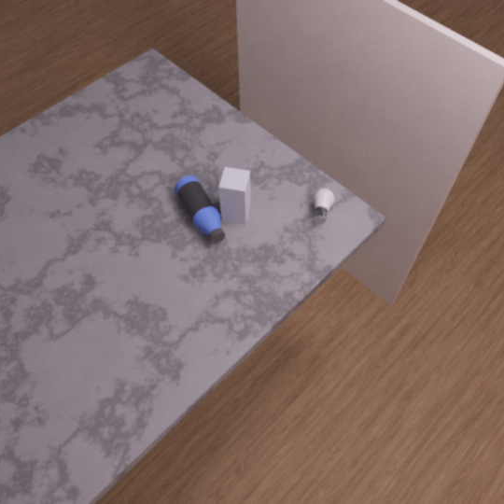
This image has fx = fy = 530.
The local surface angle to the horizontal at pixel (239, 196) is 90 degrees.
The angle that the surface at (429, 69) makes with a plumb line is 0 degrees.
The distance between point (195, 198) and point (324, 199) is 252 millimeters.
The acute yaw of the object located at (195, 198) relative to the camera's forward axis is 28 degrees.
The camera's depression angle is 58 degrees.
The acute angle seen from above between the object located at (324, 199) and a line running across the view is 76 degrees.
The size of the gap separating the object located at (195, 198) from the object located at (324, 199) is 175 millimeters.
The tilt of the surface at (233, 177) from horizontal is 0 degrees.
